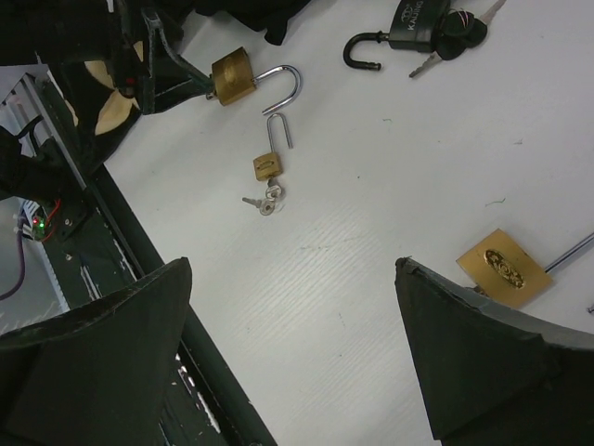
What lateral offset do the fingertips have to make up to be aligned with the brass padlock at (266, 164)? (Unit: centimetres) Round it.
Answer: left 3cm
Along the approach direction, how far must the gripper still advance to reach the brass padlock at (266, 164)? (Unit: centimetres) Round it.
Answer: 23cm
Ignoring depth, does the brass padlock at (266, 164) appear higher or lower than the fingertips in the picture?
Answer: higher
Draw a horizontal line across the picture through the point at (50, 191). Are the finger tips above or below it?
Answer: below
